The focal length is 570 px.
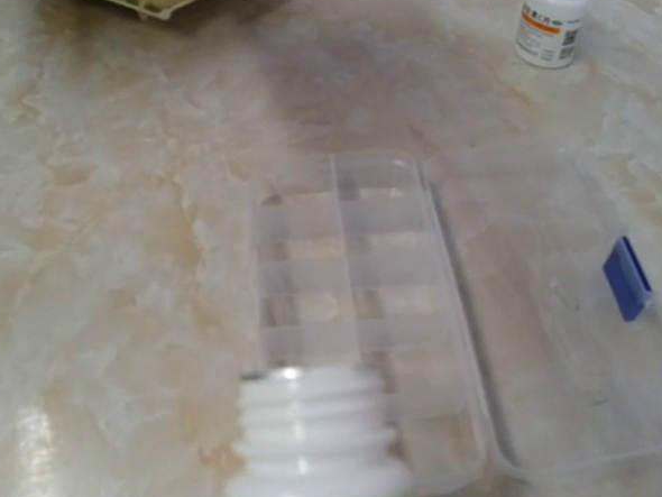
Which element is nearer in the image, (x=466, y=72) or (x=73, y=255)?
(x=73, y=255)

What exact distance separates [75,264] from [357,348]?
4.47 inches

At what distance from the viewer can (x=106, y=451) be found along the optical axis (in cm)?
16.5

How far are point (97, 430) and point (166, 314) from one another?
4.7 centimetres

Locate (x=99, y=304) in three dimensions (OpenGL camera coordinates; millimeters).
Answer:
(-84, -20, -199)

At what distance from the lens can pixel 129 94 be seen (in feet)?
0.916

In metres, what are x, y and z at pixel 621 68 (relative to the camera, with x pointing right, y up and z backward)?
(0.163, 0.100, -0.294)

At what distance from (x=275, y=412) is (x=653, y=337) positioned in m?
0.165

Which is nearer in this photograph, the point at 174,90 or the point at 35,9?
the point at 174,90

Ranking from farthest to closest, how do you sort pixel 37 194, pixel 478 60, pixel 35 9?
pixel 35 9, pixel 478 60, pixel 37 194

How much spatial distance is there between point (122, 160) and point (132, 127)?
0.024 m

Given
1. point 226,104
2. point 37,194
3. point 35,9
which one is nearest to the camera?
point 37,194

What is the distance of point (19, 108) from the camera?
10.87 inches

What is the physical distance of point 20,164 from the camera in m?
0.248

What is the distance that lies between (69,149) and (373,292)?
16.0 cm

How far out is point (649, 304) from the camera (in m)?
0.197

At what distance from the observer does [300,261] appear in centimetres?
21.1

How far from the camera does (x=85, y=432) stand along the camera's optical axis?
6.65 inches

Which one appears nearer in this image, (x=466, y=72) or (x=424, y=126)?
(x=424, y=126)

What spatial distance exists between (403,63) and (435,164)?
7.8 centimetres

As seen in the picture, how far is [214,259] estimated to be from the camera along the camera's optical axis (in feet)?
0.696

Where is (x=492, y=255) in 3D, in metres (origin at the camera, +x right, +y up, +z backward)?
(0.061, -0.003, -0.213)

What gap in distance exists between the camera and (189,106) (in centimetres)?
27.1
